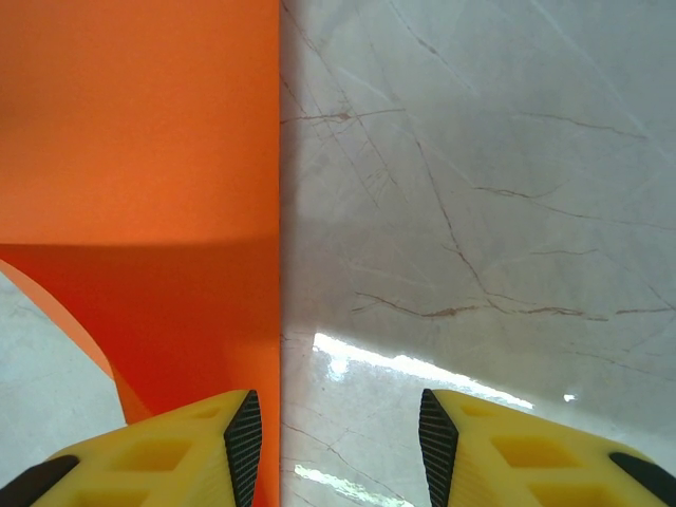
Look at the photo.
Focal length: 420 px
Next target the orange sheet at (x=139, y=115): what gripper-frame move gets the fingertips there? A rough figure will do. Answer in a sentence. The three-part move needed to put the fingertips on the orange sheet is 6 centimetres left, 6 centimetres up and 5 centimetres forward.
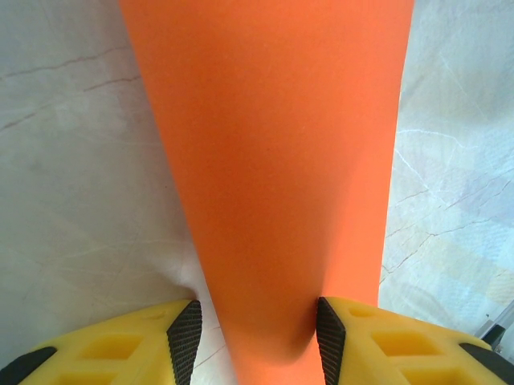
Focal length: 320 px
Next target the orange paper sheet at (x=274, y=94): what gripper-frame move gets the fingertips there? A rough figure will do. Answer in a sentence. The three-part move needed to put the fingertips on the orange paper sheet is 0 centimetres right, 6 centimetres up and 1 centimetre forward.
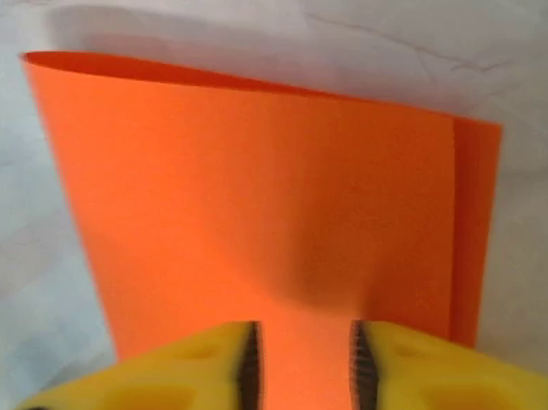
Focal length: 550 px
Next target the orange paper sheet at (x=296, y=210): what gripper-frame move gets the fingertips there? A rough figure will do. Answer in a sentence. The three-part move needed to put the fingertips on the orange paper sheet is 0 centimetres left, 2 centimetres up and 1 centimetre forward.
